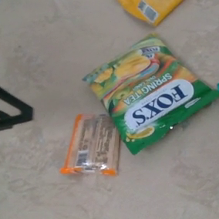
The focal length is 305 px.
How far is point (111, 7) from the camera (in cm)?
55.1
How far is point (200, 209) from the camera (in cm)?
34.7
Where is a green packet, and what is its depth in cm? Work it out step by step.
Position in the image: (143, 94)
Edges: (110, 116), (183, 65)
Size in pixels = √((183 - 110)² + (116 - 65)²) = 89 px
Actual size ≈ 12.1 cm
Depth = focal length × actual size / size in pixels = 305 × 12.1 / 89 = 41.5 cm
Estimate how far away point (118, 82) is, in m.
0.422
